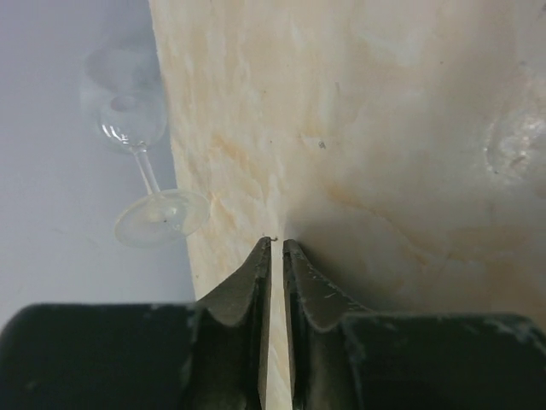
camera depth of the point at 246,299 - 8.3 centimetres
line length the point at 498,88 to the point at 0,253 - 44.9 centimetres
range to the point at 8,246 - 35.1 centimetres
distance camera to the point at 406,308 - 9.7 centimetres
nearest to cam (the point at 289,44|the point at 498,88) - the point at 498,88
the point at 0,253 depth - 35.0 centimetres
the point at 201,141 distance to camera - 23.5 centimetres
